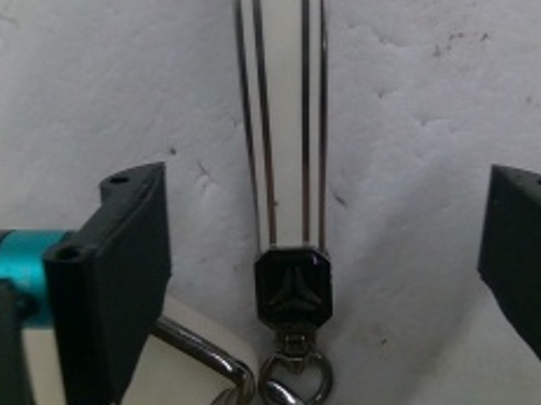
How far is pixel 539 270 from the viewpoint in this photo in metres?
0.079

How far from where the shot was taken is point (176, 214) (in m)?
0.117

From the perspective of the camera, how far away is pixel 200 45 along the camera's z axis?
0.110 metres

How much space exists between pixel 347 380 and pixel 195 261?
4.6cm

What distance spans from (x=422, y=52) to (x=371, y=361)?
0.071m

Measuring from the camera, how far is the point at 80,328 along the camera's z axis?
67 mm

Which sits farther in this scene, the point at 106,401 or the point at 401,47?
the point at 401,47

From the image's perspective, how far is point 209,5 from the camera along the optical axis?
0.108m

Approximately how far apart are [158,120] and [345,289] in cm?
5.7

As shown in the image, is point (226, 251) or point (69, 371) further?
point (226, 251)

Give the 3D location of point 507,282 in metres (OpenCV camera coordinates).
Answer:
(0.041, 0.014, 0.089)

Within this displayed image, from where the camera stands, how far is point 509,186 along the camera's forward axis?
8.6 cm

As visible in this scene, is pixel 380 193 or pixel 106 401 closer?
pixel 106 401

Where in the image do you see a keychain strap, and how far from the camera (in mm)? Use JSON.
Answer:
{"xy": [284, 115], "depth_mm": 97}

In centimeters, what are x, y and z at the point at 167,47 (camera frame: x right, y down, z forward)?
(-2.3, -3.4, 11.0)

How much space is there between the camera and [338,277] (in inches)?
4.62

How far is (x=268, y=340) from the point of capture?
0.121 m

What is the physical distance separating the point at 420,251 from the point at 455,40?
47mm
